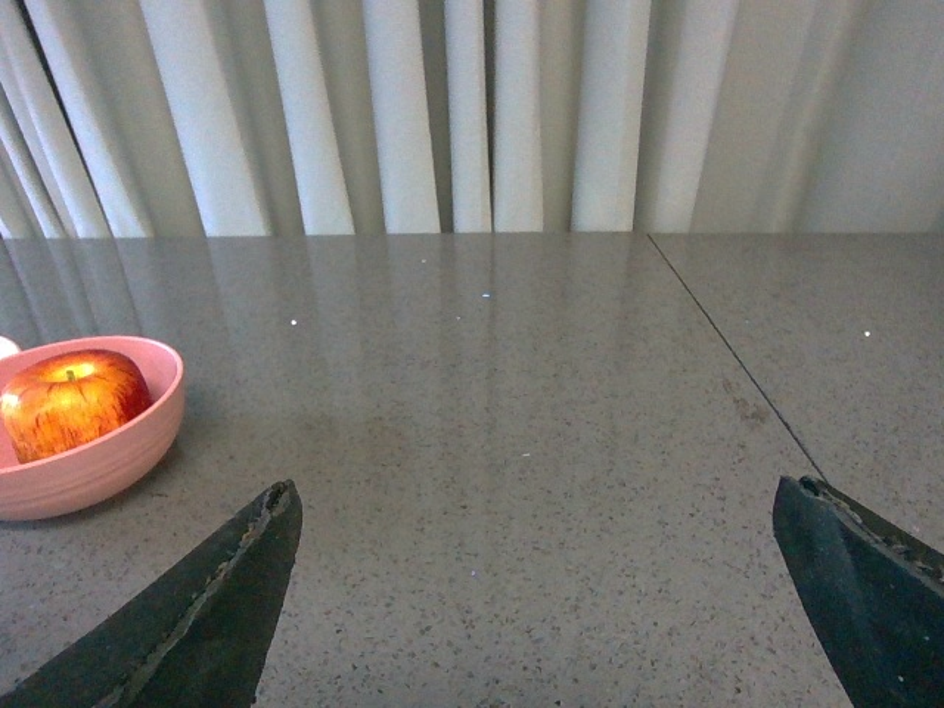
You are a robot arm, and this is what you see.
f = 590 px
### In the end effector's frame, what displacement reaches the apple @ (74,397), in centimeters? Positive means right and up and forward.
-21, -10, 18

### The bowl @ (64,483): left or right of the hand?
left

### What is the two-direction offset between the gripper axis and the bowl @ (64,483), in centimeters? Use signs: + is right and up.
-20, -12

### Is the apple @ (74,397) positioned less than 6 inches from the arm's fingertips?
No.

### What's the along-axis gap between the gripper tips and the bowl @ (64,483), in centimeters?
13

